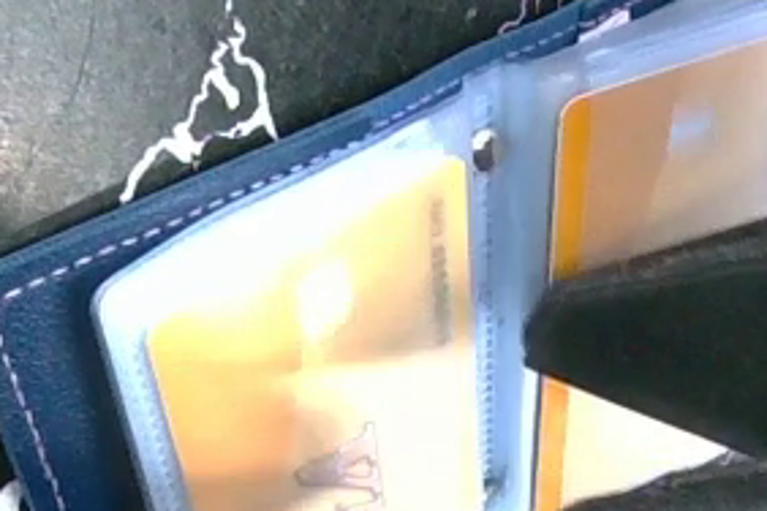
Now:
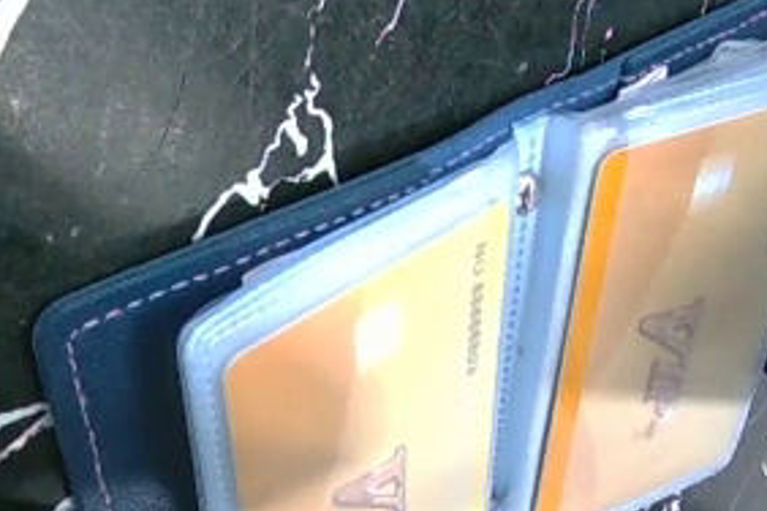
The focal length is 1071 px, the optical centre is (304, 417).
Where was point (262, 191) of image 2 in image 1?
[193, 147]
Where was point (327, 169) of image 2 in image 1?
[264, 124]
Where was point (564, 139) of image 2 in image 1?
[521, 89]
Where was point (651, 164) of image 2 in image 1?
[618, 111]
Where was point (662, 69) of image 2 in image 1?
[624, 12]
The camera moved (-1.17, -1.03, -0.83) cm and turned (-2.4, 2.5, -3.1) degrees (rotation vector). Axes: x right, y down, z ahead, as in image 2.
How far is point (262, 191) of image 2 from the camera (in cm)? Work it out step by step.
In image 1: (193, 147)
Lens distortion: small
Without the rotation = (193, 147) rotated by (2.4, -2.5, 3.1) degrees = (160, 90)
Shift in x = 160 - 262 = -102 px
Pixels from centre = 160 - 304 = -144 px
Depth = (focal length * move right - pixels from centre * move ahead) / shift = (1071 * (-1.17) - (-144) * (-0.83)) / (-102) = (-1253.07 - 119.52) / (-102) = -1372.59 / (-102) = 13.5 cm
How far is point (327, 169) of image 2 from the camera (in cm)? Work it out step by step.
In image 1: (264, 124)
Lens distortion: small
Without the rotation = (264, 124) rotated by (2.4, -2.5, 3.1) degrees = (234, 71)
Shift in y = 71 - 169 = -98 px
Pixels from centre = 71 - 417 = -346 px
Depth = (focal length * move down - pixels from centre * move ahead) / shift = (1071 * (-1.03) - (-346) * (-0.83)) / (-98) = (-1103.13 - 287.18) / (-98) = -1390.31 / (-98) = 14.2 cm
